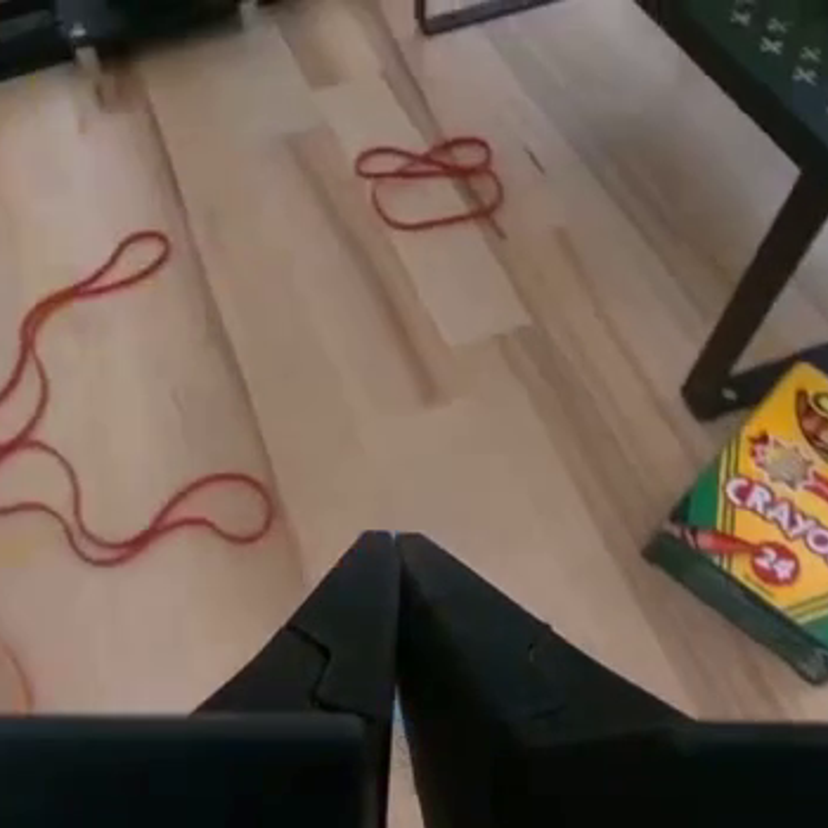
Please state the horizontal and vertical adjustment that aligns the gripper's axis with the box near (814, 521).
Go 15.7 centimetres to the right and 6.7 centimetres down.
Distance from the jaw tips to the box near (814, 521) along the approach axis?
About 14.1 centimetres.
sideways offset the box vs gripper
Close to 15.7 centimetres to the right.
